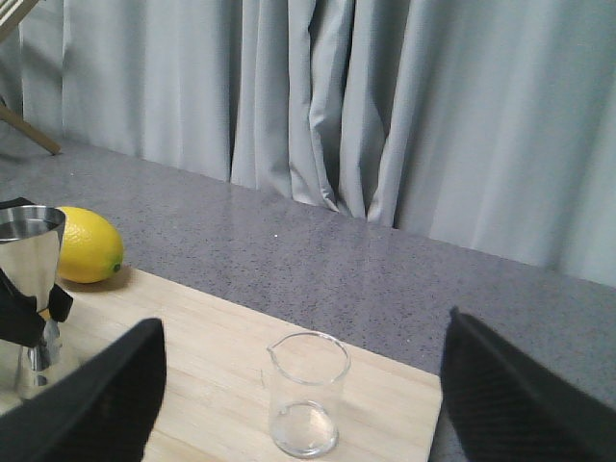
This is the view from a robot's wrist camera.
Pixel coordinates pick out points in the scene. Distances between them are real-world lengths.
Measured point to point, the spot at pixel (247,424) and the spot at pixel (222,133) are 54.6 centimetres apart.
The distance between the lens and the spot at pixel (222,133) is 76.9 centimetres.
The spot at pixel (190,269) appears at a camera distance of 51.8 centimetres.
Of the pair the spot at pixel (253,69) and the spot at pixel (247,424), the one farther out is the spot at pixel (253,69).
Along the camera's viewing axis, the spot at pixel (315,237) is 62.7 centimetres out.
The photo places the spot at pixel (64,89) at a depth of 86.4 centimetres.
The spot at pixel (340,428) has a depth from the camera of 31.5 centimetres.
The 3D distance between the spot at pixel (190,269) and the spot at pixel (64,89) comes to 55.1 centimetres.
